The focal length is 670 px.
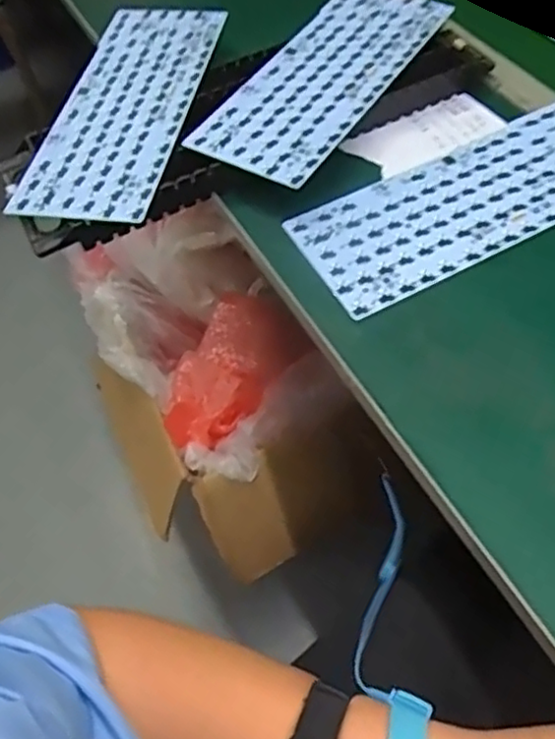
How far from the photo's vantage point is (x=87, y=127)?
604 millimetres

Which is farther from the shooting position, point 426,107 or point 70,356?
point 70,356

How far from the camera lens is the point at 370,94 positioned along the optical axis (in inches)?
23.52

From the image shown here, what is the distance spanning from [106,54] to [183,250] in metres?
0.320

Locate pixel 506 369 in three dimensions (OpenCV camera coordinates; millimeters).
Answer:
(164, -1, 473)

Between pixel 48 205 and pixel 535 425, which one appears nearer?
pixel 535 425

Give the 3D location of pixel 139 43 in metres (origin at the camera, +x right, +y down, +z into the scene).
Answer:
(-0.143, -0.337, 0.676)

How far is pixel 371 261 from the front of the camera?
0.529 meters

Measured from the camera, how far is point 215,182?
0.569 m

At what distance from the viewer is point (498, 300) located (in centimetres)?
50.4

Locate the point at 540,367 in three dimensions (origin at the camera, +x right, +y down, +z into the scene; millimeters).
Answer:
(188, -2, 471)

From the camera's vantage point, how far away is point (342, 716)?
353 mm

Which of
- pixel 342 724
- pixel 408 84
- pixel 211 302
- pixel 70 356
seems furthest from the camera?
pixel 70 356

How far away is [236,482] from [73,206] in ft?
1.403

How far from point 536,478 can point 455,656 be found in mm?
153

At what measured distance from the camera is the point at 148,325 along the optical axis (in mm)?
1006

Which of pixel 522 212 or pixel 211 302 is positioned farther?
pixel 211 302

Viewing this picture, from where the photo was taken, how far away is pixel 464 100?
2.084 ft

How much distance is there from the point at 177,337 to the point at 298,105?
0.517m

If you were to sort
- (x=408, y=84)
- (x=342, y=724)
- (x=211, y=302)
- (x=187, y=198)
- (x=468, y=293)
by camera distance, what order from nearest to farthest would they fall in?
(x=342, y=724)
(x=468, y=293)
(x=187, y=198)
(x=408, y=84)
(x=211, y=302)

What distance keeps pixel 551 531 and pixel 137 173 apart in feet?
1.375

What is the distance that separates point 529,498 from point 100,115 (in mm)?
489

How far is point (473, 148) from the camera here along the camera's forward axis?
1.944 ft
